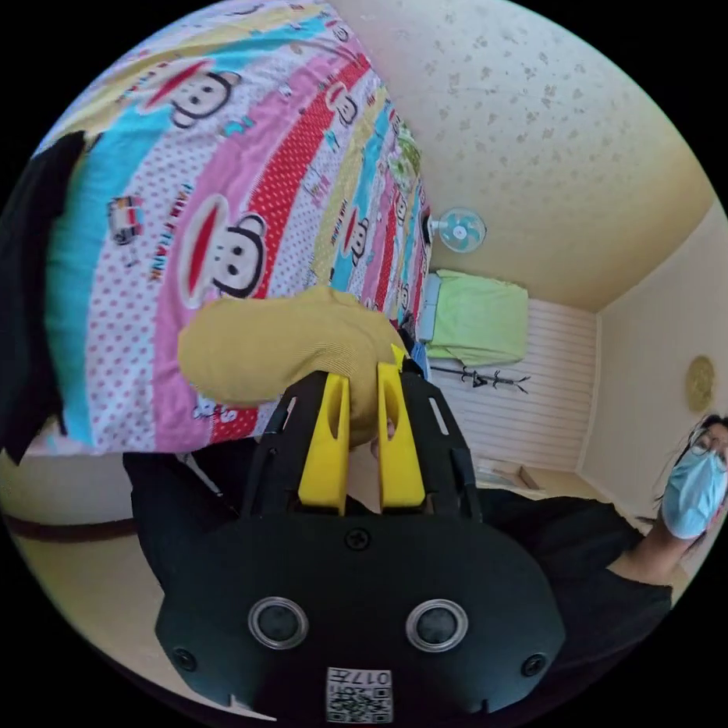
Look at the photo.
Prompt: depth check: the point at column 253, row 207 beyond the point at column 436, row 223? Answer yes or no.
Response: no

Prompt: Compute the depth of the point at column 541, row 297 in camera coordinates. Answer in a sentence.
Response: From the lens, the point at column 541, row 297 is about 2179 millimetres away.

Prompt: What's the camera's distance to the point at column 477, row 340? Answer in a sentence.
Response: Seen from the camera, the point at column 477, row 340 lies at a depth of 2219 millimetres.

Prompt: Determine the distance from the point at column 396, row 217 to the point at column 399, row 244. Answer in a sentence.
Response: A straight line from the point at column 396, row 217 to the point at column 399, row 244 would be 145 millimetres long.

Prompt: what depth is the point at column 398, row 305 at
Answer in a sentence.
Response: In this image, the depth of the point at column 398, row 305 is roughly 1168 millimetres.

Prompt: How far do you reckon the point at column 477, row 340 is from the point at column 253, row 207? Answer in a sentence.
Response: The distance of the point at column 477, row 340 from the point at column 253, row 207 is about 2382 millimetres.

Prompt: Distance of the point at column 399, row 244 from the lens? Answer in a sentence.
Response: From where the picture was taken, the point at column 399, row 244 is about 1050 millimetres away.

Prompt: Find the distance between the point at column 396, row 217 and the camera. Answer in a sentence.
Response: Looking through the camera, the point at column 396, row 217 is about 966 millimetres away.

